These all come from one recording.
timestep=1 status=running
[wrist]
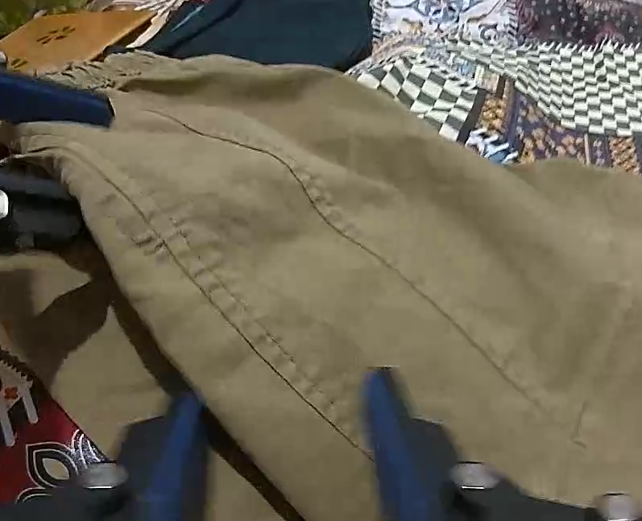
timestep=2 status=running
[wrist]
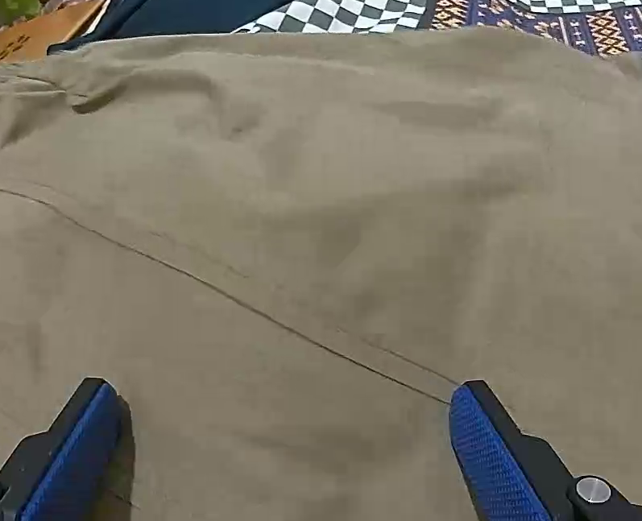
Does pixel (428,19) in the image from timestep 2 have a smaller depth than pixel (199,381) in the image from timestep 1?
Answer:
no
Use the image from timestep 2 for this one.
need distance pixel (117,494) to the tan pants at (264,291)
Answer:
0.065 meters
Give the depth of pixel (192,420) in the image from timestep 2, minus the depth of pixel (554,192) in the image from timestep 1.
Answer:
-0.178 meters
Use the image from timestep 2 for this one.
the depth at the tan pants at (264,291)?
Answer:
0.133 meters
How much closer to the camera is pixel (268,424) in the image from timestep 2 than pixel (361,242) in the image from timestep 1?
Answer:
0.042 meters
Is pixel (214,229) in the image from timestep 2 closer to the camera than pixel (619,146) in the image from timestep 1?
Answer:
yes
